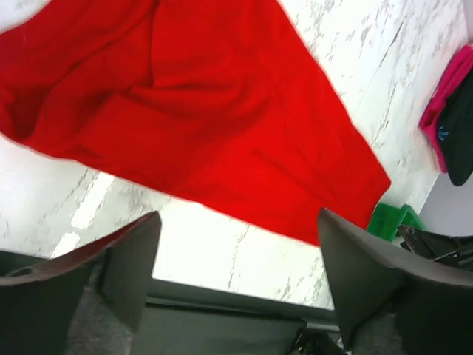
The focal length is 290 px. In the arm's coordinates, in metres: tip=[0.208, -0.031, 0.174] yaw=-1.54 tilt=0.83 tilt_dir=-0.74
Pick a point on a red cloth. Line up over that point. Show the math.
Red cloth: pixel (201, 101)
Spot straight below the gripper: (134, 155)
Offset right in the image ≈ 0.070 m
Offset up in the image ≈ 0.046 m
Image right, in the arm's axes = (cos(yaw), sin(yaw)) = (cos(-1.54), sin(-1.54)) = (0.031, -1.000)
Image up, in the arm's axes = (-sin(yaw), cos(yaw)) = (1.000, 0.031)
Move = offset right × image right + offset up × image up = 0.070 × (0.031, -1.000) + 0.046 × (1.000, 0.031) = (0.048, -0.069) m
Goal = tip + move = (0.208, -0.031) + (0.048, -0.069) = (0.256, -0.100) m
Distance to move = √(0.048² + (-0.069)²) = 0.084 m
Lined up before the move (within 0.02 m)? 0.084 ≥ 0.02, so no
